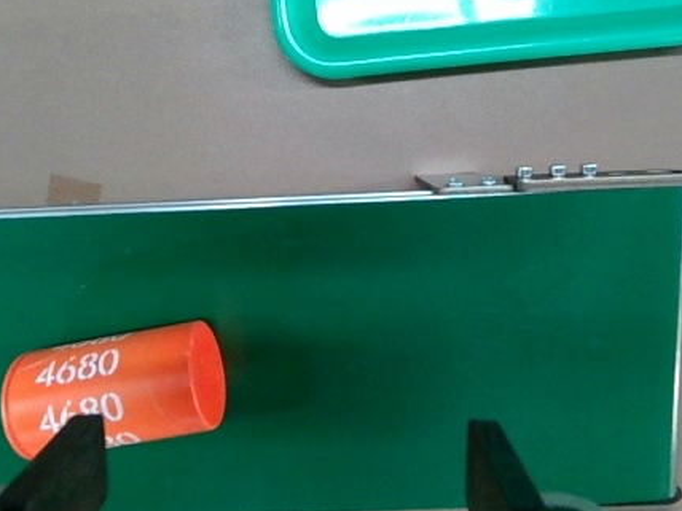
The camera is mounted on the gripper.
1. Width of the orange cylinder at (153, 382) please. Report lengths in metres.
0.045 metres.
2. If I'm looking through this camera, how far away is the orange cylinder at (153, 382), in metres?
0.245 metres.
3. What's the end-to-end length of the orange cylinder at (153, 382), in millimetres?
92 millimetres.
